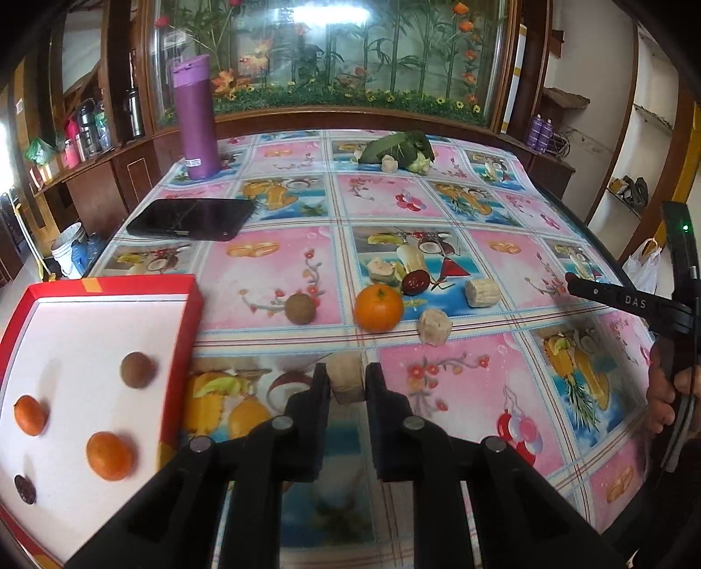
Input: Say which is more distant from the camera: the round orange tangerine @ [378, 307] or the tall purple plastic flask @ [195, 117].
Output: The tall purple plastic flask, by depth.
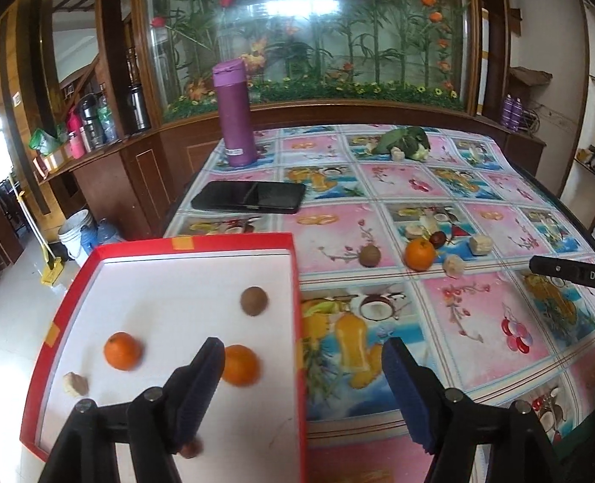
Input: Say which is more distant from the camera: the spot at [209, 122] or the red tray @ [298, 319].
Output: The spot at [209, 122], by depth.
